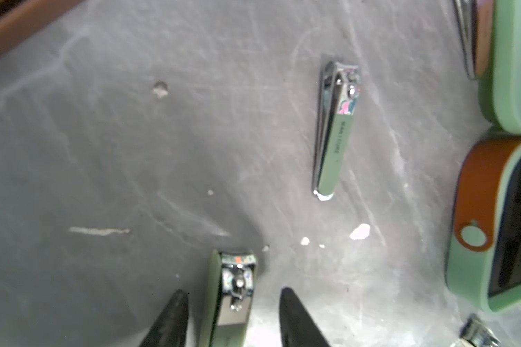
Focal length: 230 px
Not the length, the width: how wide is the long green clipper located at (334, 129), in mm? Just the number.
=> 17
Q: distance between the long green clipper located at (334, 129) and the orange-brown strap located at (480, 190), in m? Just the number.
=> 0.110
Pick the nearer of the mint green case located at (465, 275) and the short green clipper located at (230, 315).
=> short green clipper
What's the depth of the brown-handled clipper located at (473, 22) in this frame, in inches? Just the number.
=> 5.0
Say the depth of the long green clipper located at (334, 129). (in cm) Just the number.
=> 10.4
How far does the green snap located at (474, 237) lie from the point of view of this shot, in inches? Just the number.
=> 5.5
